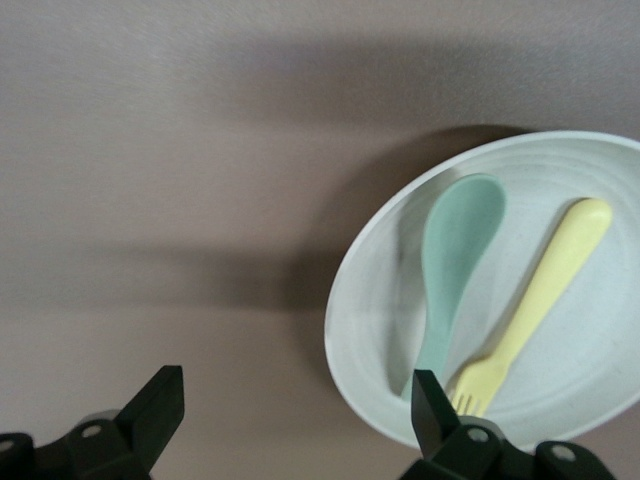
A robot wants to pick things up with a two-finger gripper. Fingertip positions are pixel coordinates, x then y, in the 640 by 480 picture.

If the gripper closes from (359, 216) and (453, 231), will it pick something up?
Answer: No

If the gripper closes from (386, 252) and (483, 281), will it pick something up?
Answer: Yes

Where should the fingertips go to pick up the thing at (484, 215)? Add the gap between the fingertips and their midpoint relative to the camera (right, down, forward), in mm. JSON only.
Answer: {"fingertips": [[392, 270], [481, 277]], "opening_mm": 50, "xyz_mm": [62, 16, 211]}

